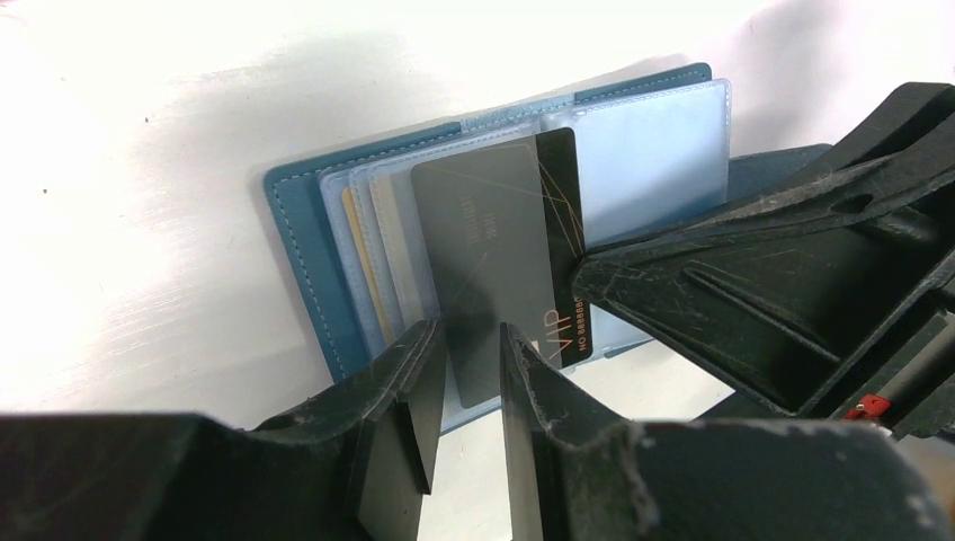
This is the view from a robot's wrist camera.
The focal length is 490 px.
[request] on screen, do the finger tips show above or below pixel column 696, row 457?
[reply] above
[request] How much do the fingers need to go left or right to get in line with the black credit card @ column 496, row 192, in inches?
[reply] right by 0.3
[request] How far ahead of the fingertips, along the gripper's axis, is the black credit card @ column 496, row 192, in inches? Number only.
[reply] 1.3
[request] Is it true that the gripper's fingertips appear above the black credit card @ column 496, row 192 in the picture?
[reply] no
